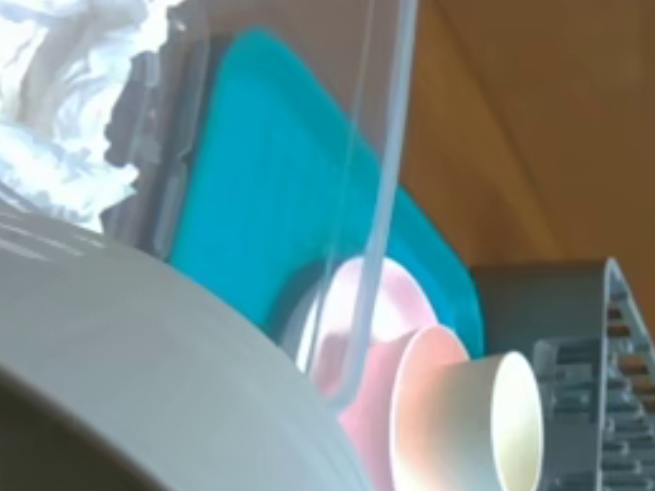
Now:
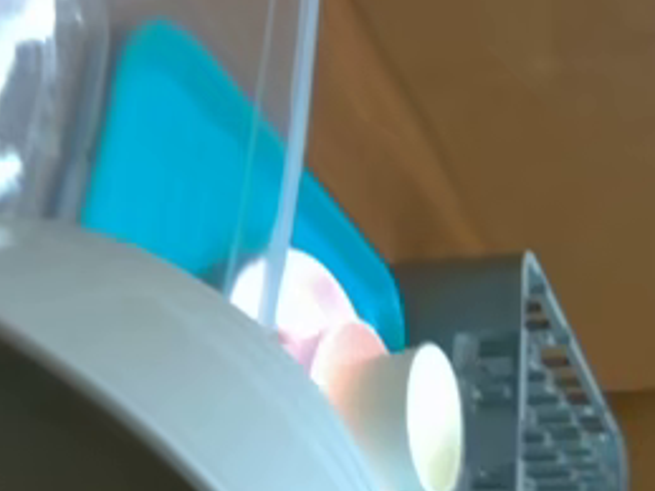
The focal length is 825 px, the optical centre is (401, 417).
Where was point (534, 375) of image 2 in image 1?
[613, 383]
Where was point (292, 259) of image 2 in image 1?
[384, 264]
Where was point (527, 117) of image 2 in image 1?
[611, 122]
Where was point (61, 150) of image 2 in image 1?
[162, 157]
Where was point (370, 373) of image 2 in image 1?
[451, 378]
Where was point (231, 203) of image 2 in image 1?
[319, 208]
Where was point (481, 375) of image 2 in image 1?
[559, 383]
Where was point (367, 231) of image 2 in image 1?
[448, 236]
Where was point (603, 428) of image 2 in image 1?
out of view
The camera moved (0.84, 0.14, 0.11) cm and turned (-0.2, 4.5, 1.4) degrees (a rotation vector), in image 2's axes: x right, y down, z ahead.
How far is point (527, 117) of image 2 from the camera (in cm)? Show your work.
Match in image 1: (611, 122)
Lens distortion: small
Corrected for the turn = (611, 122) rotated by (0.2, -4.5, -1.4) degrees = (536, 119)
Parallax in x = 536 − 527 = 9 px, too small to triangulate
Estimated depth ≈ 68.3 cm
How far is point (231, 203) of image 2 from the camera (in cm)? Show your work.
Match in image 1: (319, 208)
Lens distortion: small
Corrected for the turn = (319, 208) rotated by (0.2, -4.5, -1.4) degrees = (248, 205)
Parallax in x = 248 − 231 = 17 px
Pixels from centre = 248 − 401 = -153 px
Depth = (focal length × move right − pixels from centre × move ahead) ÷ parallax = (825 × 0.84 − (-153) × 0.11) ÷ 17 = (693 − (-16.83)) ÷ 17 = 709.83 ÷ 17 = 41.8 cm
